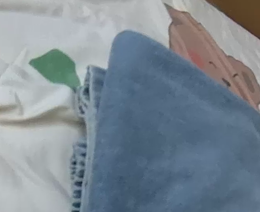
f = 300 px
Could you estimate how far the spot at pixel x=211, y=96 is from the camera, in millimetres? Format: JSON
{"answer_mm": 208}

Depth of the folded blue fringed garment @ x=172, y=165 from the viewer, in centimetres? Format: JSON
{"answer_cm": 17.2}

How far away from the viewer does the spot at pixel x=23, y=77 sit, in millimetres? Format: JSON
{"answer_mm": 211}

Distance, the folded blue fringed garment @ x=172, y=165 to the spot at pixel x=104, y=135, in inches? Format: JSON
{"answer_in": 1.9}

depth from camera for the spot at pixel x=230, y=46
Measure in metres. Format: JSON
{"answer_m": 0.417}

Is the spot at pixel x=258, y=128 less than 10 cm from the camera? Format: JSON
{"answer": false}

